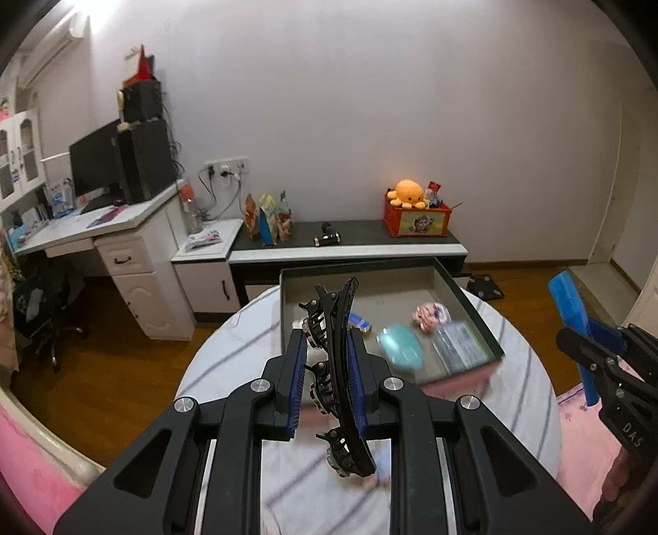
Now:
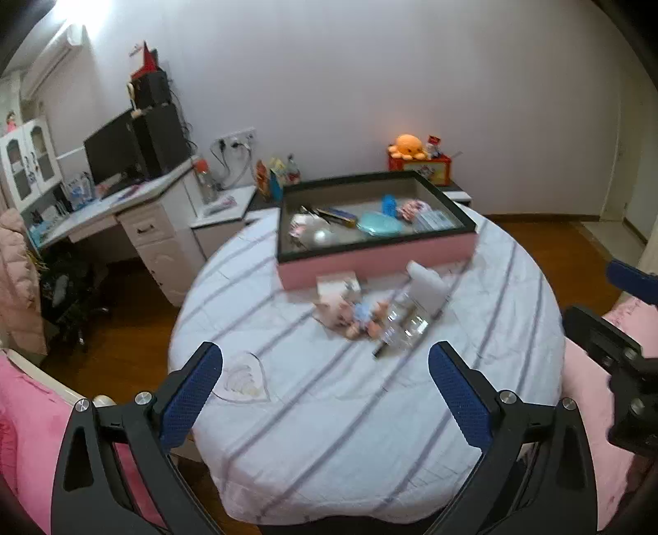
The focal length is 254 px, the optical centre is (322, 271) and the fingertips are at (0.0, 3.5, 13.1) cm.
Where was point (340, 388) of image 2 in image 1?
out of view
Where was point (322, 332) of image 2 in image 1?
[335, 481]
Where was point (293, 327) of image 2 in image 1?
[304, 475]
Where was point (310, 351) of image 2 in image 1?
[325, 501]
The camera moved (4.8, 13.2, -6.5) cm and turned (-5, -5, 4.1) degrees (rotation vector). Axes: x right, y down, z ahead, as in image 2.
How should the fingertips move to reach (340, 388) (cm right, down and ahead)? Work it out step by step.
Same point in image 1: out of view, so can't triangulate
Depth by eye ~ 22.4 cm
Right of the camera ~ 1.7 cm
Down from the camera ~ 11.2 cm
Offset = (right, down, depth) - fingertips = (1.7, 11.2, 22.4) - (0.0, 3.5, 13.1) = (1.7, 7.7, 9.3) cm
If I closed now, would that point be between the fingertips? no
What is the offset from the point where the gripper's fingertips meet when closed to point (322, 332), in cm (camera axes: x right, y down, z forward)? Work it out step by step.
Same point in image 1: (335, 481)
Lens distortion: too large to triangulate
Depth by eye ~ 27.8 cm
Right of the camera ~ -0.1 cm
Down from the camera ~ 6.8 cm
Offset = (right, down, depth) - fingertips = (-0.1, 6.8, 27.8) - (0.0, 3.5, 13.1) = (-0.1, 3.3, 14.7) cm
If I closed now, would that point be between the fingertips? no
